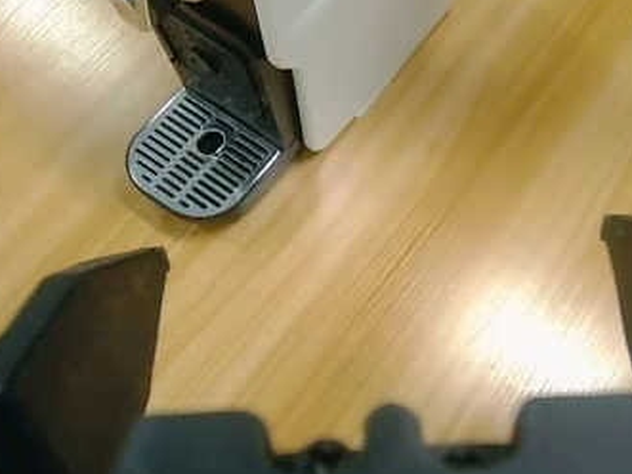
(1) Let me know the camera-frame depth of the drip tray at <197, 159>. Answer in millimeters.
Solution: It's 369 millimeters away.
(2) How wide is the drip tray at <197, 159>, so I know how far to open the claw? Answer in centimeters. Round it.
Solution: The drip tray at <197, 159>: about 8 centimeters.
